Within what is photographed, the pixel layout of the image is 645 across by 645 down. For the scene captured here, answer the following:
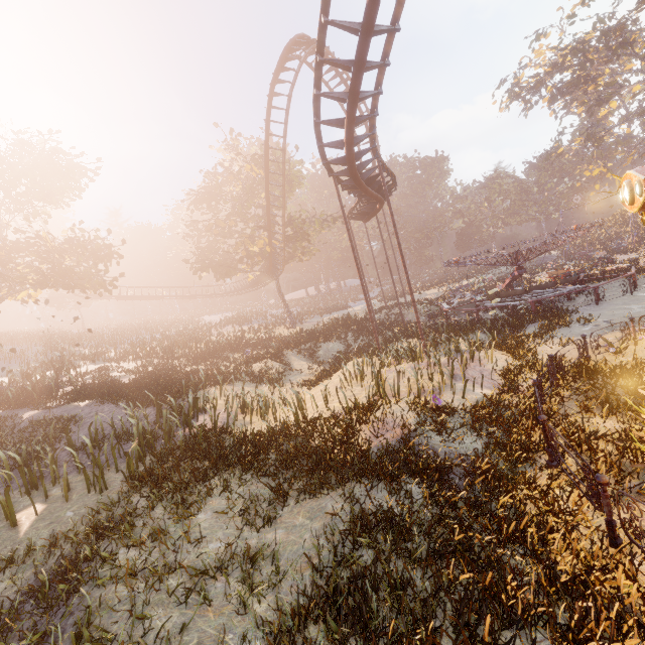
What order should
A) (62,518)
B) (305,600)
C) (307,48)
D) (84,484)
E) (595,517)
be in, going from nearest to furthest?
(305,600) → (595,517) → (62,518) → (84,484) → (307,48)

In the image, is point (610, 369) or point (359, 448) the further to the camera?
point (610, 369)

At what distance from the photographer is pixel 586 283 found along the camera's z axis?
878 inches

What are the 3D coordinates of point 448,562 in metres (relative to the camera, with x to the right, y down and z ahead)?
(1.93, 3.67, 4.92)

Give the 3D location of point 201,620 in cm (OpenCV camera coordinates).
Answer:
(-159, 390, 422)

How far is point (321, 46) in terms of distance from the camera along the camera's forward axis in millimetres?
9672

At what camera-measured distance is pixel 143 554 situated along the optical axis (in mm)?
5422

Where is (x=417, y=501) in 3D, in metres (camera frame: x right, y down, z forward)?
(1.86, 3.49, 6.29)

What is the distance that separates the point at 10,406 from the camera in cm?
1625

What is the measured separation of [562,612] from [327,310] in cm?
4609

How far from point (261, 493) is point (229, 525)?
1.42 metres

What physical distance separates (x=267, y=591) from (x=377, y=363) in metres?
13.2

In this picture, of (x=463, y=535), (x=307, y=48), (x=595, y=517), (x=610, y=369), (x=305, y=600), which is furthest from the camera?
(x=307, y=48)

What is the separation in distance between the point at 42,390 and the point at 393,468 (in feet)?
66.3

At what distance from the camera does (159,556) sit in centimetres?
518

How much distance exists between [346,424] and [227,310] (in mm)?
58894

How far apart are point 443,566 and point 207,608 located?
11.0ft

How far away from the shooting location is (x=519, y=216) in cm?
7512

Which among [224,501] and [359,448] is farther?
[359,448]

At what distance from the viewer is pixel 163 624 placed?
400cm

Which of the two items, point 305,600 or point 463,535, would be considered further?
point 463,535

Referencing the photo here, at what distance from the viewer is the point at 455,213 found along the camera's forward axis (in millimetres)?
72125

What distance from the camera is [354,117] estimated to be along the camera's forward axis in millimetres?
10805
